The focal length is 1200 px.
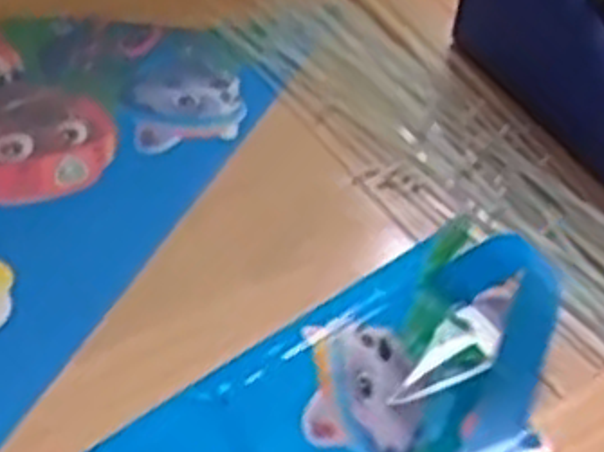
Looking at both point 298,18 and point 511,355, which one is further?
point 298,18

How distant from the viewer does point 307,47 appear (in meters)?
0.788

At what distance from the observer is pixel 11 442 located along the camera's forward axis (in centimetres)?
58.4

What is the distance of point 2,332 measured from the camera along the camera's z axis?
63.3 cm

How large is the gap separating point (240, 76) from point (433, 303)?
22.3 cm

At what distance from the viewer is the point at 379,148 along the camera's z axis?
2.380 ft

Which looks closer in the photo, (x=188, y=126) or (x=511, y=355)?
(x=511, y=355)

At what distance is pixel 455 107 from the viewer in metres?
0.746

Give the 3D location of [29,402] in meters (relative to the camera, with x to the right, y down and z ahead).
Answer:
(-0.132, 0.087, 0.611)

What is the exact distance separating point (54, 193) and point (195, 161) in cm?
8.1

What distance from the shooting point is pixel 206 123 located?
73.8 cm

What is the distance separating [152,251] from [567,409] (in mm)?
243

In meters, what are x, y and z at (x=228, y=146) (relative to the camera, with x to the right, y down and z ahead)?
(-0.044, -0.048, 0.731)

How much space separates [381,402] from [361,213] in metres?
0.147

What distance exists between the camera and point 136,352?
633 mm

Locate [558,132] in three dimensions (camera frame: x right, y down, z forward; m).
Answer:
(0.158, -0.058, 0.725)

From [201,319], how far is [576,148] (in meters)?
0.250

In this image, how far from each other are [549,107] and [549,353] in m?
0.175

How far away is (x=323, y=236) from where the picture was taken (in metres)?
0.686

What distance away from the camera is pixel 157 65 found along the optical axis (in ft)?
2.567
